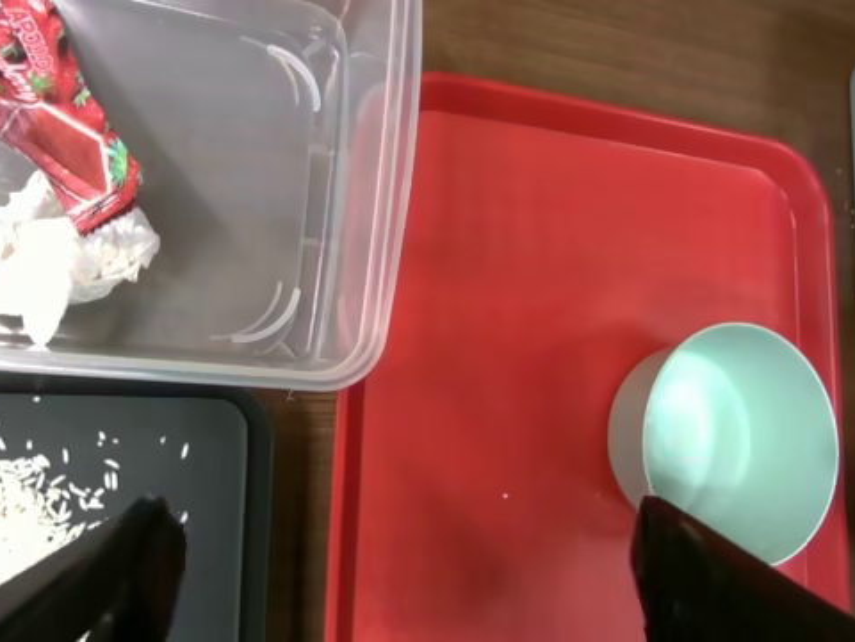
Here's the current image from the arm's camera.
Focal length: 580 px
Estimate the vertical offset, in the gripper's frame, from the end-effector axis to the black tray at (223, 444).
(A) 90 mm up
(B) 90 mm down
(B)
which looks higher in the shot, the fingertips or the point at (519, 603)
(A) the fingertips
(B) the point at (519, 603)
(A)
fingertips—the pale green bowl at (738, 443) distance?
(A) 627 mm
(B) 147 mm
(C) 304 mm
(C)
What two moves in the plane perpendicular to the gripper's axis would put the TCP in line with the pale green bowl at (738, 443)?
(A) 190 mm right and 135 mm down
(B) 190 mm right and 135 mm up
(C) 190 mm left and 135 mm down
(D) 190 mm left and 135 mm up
(A)
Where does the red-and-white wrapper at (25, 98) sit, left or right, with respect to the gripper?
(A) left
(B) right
(A)
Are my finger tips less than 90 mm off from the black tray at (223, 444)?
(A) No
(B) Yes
(A)
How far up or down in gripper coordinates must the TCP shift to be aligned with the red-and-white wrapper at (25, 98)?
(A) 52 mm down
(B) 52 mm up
(B)
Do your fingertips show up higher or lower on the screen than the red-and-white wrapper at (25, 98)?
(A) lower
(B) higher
(A)
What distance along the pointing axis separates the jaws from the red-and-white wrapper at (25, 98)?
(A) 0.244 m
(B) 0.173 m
(B)
